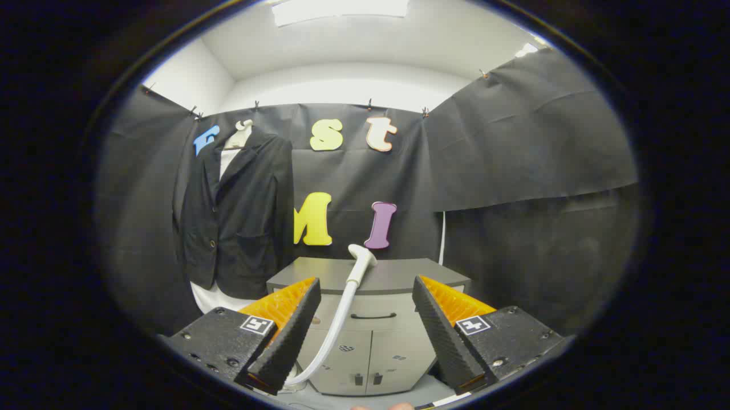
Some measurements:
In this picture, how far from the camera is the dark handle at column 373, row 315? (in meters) 0.381 m.
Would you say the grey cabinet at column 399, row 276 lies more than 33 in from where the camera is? No
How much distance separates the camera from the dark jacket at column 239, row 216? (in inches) It's 17.4 in away.
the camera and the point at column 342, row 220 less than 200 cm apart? Yes
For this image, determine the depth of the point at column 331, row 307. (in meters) 0.372 m or so.
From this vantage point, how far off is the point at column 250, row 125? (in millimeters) Depth: 523 mm.
